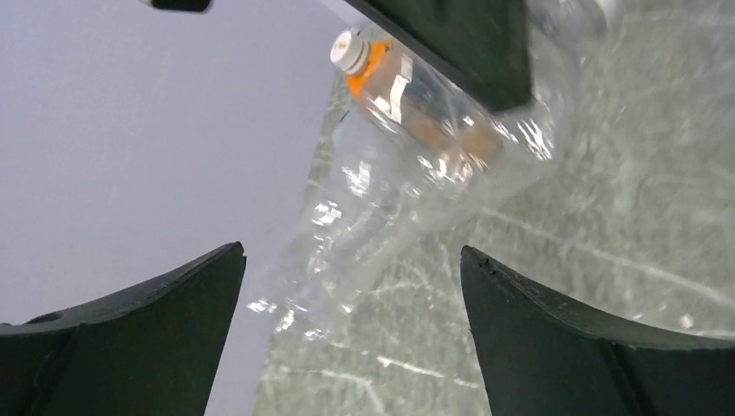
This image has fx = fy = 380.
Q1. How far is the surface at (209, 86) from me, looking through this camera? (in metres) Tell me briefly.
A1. 0.629 m from the camera.

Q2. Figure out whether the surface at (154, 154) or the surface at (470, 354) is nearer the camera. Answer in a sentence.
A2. The surface at (470, 354) is closer.

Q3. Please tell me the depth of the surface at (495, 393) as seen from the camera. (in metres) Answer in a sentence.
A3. It's roughly 0.110 m from the lens.

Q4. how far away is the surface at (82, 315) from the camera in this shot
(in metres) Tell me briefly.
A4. Close to 0.077 m.

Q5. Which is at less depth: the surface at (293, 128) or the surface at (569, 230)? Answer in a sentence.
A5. It looks like the surface at (569, 230) is nearer.

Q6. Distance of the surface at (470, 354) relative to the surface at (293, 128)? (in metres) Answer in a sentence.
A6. I get 0.529 m.

